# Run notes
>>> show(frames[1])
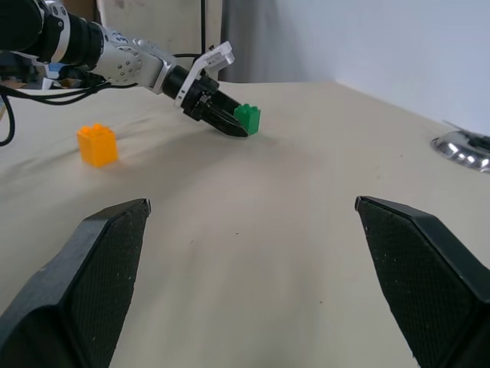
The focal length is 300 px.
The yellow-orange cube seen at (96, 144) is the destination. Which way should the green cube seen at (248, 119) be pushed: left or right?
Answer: left
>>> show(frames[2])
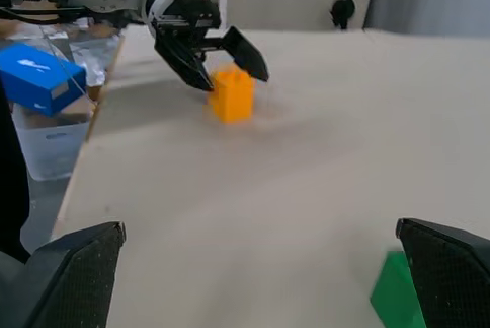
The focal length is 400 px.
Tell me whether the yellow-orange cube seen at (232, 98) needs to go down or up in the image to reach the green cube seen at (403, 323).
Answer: down
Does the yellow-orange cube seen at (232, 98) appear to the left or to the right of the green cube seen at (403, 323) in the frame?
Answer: left
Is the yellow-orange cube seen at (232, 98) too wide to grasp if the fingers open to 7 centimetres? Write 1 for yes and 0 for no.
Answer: 0
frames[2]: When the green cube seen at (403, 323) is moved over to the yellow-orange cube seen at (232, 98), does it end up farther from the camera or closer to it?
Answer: farther
